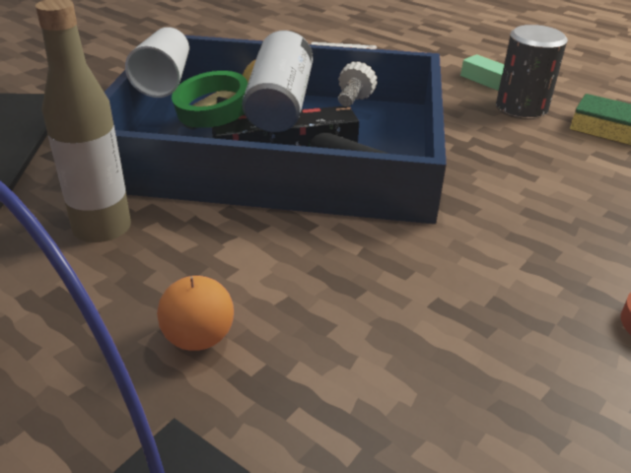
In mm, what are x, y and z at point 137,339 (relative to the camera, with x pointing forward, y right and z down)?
(560, -153, 89)

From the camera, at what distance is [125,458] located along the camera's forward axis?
46.7 centimetres

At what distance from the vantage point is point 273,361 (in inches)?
21.43

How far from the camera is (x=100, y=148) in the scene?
609 millimetres

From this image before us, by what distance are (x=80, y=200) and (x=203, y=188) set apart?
13.6 centimetres

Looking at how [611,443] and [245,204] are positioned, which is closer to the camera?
[611,443]

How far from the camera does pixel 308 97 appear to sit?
94.3 centimetres

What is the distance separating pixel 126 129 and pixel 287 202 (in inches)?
10.00

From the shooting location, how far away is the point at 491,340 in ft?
1.870

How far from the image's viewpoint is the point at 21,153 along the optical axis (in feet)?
2.556

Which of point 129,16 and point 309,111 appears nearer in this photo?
point 309,111

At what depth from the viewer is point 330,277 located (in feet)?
2.072

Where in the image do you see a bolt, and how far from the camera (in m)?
[356, 83], 0.840 m

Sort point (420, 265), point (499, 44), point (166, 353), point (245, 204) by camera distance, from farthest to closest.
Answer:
point (499, 44), point (245, 204), point (420, 265), point (166, 353)

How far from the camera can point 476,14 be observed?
4.142ft

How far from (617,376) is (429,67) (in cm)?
51.0

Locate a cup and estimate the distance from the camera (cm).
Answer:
(157,66), 85.4 cm

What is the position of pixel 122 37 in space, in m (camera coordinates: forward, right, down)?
(1.116, -0.330, -0.340)

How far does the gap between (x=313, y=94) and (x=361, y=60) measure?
0.285ft
